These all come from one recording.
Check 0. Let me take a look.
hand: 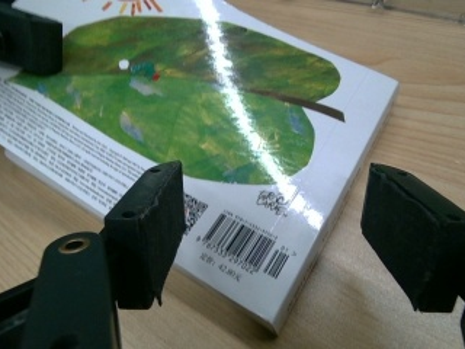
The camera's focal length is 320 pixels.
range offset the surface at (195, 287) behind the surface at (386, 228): 4.3cm
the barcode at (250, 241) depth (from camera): 11.7cm
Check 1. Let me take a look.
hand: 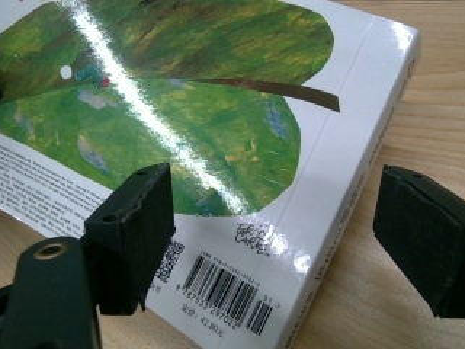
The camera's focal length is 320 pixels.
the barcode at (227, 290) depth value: 9.8cm
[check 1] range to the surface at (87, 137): 12.5cm
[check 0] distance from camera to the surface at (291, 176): 13.0cm
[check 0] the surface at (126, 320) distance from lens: 11.8cm
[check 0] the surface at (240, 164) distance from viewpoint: 13.6cm
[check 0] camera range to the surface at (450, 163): 13.5cm
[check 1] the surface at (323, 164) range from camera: 10.2cm
